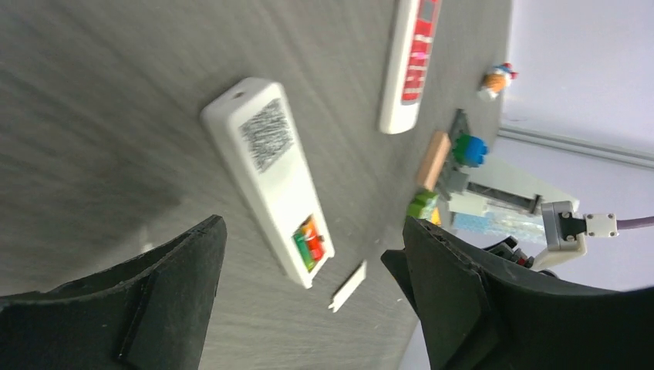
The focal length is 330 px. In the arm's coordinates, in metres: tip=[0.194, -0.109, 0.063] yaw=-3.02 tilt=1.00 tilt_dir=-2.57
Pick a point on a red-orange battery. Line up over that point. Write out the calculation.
Red-orange battery: at (309, 230)
Going straight down, the gripper lands at: (255, 199)
Error right in the image ≈ 0.040 m
Error up in the image ≈ -0.042 m
Image right, in the arm's axes = (cos(yaw), sin(yaw)) = (cos(-3.02), sin(-3.02)) = (-0.993, -0.121)
Image up, in the arm's axes = (-sin(yaw), cos(yaw)) = (0.121, -0.993)
Move = error right × image right + error up × image up = 0.040 × (-0.993, -0.121) + (-0.042) × (0.121, -0.993) = (-0.045, 0.037) m
Target = tip + move = (0.194, -0.109) + (-0.045, 0.037) = (0.149, -0.072) m
Distance to move = √((-0.045)² + 0.037²) = 0.058 m
Lined up to begin with (within 0.02 m)? 0.058 ≥ 0.02, so no
